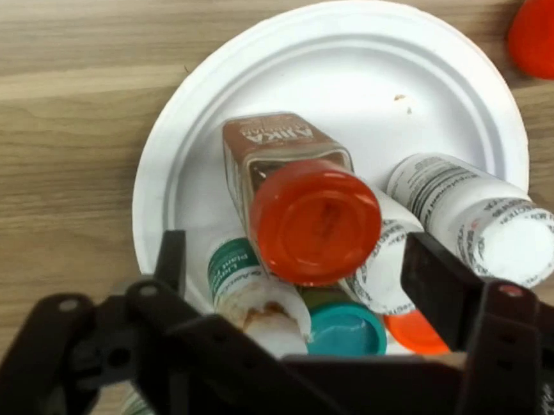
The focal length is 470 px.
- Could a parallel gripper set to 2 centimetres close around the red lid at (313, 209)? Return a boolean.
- false
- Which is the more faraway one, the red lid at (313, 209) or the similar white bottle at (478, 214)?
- the similar white bottle
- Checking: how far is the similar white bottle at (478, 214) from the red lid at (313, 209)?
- 9.2 centimetres
